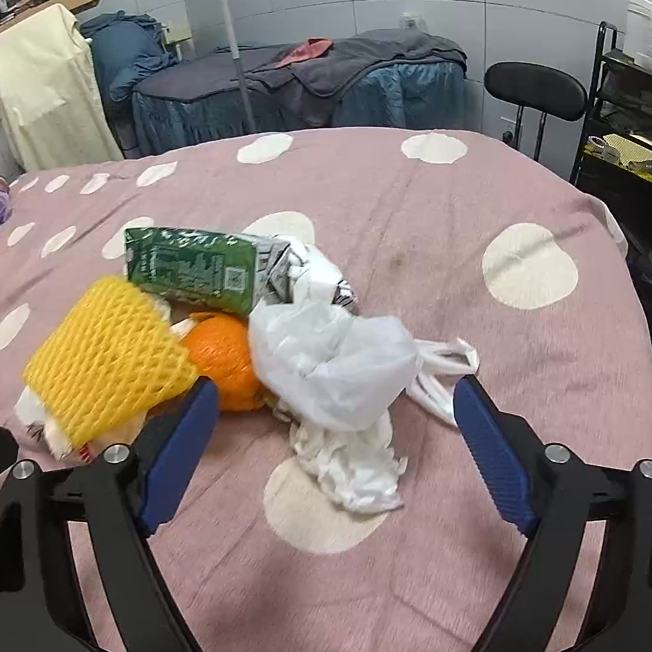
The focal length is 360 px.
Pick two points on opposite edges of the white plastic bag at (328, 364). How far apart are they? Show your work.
Actual size ~ 5.5 cm
Edge pixels: (316, 424), (341, 307)
Size in pixels = sqrt((341 - 316)**2 + (424 - 307)**2) = 120 px
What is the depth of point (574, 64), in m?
0.736
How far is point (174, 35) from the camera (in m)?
1.922
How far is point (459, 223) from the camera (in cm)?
24.7
